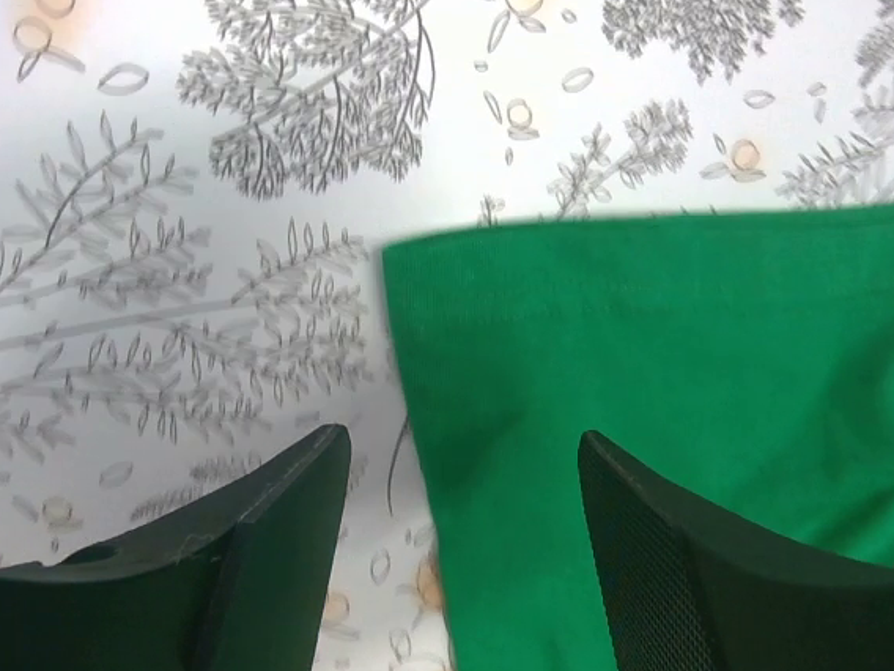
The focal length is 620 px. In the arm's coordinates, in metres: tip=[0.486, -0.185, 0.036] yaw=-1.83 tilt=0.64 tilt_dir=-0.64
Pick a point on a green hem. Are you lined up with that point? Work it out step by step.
Green hem: pixel (666, 378)
Where the gripper would land if it went straight down: (443, 416)
Gap right in the picture: about 0.066 m
Gap up in the picture: about 0.006 m
Picture right, in the arm's axes = (cos(yaw), sin(yaw)) = (cos(-1.83), sin(-1.83)) = (-0.256, -0.967)
Picture up, in the arm's axes = (-sin(yaw), cos(yaw)) = (0.967, -0.256)
Move = gap right * picture right + gap up * picture up = 0.066 * (-0.256, -0.967) + 0.006 * (0.967, -0.256) = (-0.011, -0.065) m
New position = tip + move = (0.486, -0.185) + (-0.011, -0.065) = (0.475, -0.250) m
Length of the move = sqrt((-0.011)^2 + (-0.065)^2) = 0.066 m
Lined up (within 0.02 m)? 0.066 >= 0.02, so no
